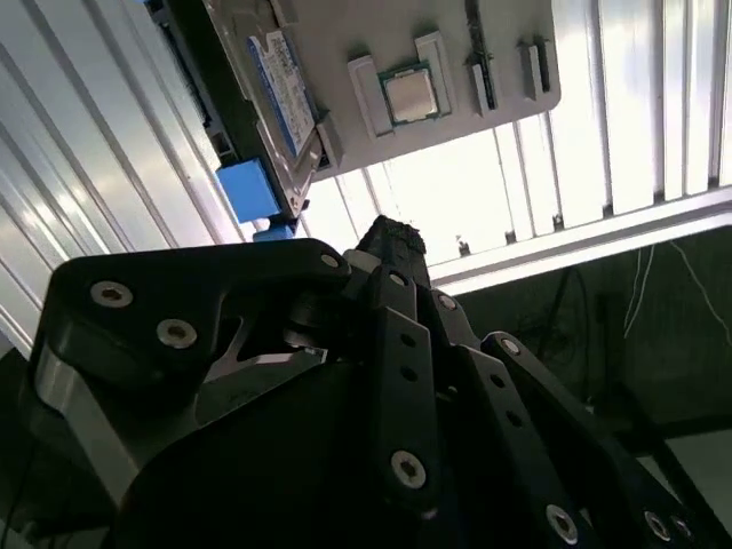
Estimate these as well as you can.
Can you tell how far pixel <264, 33> is from the camera in inches? Tell me briefly. About 9.4 in.
Of pixel <307, 151> and pixel <436, 305>, which lies nearer to the camera? Answer in a sentence. It looks like pixel <436, 305> is nearer.
Tell me the distance from the viewpoint to pixel <652, 127>. Measure in inches. Tell me briefly. 13.2 in, roughly.
i need the depth for pixel <587, 62>
Measure in inches. Tell me briefly. About 12.4 in from the camera.
Are the camera and pixel <184, 352> less than 4 in apart? True or false? true
Calculate the distance from pixel <58, 502> to pixel <587, 62>. Measure in inches. Tell me briefly. Close to 74.1 in.
